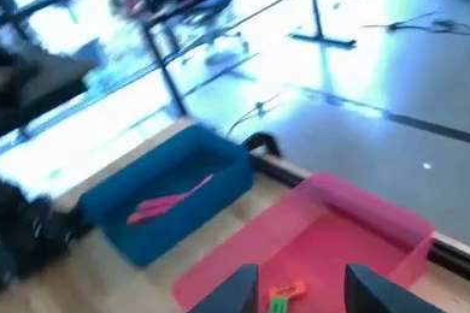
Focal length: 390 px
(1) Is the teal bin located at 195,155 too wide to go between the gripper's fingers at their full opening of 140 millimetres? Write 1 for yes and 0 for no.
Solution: 1
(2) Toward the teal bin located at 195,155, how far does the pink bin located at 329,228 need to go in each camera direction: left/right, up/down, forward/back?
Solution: Left by 230 millimetres, up by 135 millimetres, forward by 222 millimetres.
